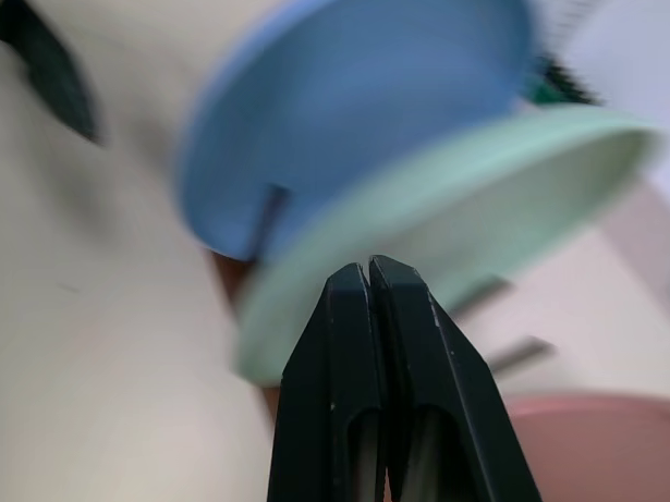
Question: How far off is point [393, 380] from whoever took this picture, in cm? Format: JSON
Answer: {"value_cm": 6.6}

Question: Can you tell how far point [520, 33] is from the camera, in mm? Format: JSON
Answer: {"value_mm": 193}

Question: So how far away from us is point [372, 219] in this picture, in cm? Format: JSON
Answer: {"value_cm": 9.8}

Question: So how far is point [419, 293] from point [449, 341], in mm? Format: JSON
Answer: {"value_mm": 10}

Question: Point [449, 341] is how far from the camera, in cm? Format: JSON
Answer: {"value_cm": 6.8}

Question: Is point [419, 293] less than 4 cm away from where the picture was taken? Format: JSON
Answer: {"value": false}

